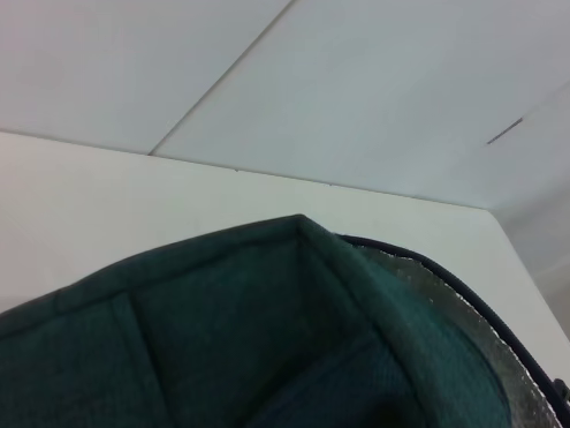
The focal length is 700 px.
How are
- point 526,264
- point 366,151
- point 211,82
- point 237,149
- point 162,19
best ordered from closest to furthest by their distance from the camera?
point 162,19
point 211,82
point 237,149
point 366,151
point 526,264

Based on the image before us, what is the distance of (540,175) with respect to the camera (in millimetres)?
879

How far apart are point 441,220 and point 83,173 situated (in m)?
0.471

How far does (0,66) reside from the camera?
0.386 metres

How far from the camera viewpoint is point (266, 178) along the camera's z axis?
23.87 inches

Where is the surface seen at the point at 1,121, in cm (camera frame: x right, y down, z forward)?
(-17.0, -5.5, 42.8)

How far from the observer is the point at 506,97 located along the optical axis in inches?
25.54

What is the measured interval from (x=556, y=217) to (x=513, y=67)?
534 millimetres

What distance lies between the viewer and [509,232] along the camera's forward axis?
1.054 m

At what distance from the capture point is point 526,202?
95.6 cm

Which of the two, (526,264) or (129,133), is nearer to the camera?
(129,133)

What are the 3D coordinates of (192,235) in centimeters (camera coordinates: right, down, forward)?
(-6.6, 1.6, 50.2)

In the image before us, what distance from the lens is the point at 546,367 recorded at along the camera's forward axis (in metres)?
0.794

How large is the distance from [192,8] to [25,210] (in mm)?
154

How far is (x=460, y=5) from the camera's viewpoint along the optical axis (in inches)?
19.26

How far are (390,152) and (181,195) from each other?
0.766ft

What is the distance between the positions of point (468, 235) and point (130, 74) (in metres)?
0.532

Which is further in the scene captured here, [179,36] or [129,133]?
[129,133]

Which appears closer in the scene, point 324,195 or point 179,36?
point 179,36

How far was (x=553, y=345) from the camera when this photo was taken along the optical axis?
835mm

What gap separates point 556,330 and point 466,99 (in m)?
0.387

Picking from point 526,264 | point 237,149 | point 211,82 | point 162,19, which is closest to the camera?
point 162,19

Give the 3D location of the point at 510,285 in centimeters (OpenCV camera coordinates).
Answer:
(27.3, 8.7, 85.1)
